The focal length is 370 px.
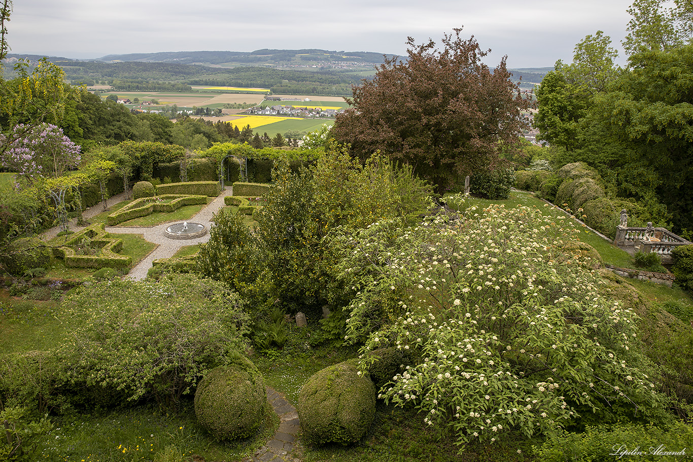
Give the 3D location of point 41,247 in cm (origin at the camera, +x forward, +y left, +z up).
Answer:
(1464, 1196, -66)

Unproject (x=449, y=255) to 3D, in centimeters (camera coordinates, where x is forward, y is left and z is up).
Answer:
(795, -219, -53)

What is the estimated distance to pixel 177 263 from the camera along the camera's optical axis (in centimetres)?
1400

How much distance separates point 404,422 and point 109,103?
49.5 m

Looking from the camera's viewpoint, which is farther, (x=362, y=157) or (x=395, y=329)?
(x=362, y=157)

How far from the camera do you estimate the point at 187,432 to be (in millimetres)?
7617

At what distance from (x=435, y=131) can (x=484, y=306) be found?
1418 cm

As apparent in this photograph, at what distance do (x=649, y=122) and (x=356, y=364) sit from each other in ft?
70.6

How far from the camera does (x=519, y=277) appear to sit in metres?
6.89

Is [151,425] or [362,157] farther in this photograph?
[362,157]

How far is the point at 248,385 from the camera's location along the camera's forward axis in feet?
25.3

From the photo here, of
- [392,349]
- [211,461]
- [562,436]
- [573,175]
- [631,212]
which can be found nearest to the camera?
[562,436]

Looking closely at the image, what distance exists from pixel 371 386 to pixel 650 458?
4573 mm

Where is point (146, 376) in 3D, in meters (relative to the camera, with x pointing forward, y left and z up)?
(6.93, 3.71, -2.70)

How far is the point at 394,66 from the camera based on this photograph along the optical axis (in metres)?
20.5

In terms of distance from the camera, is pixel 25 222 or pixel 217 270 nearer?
pixel 217 270

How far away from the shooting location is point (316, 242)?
1123cm

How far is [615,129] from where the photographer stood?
21672 millimetres

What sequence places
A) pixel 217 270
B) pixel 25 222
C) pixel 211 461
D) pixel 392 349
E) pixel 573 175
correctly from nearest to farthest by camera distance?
1. pixel 211 461
2. pixel 392 349
3. pixel 217 270
4. pixel 25 222
5. pixel 573 175

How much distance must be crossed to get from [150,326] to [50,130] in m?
18.8

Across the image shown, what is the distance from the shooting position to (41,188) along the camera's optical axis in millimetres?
17969

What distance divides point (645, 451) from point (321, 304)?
8.64 metres

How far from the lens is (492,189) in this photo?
24.7 meters
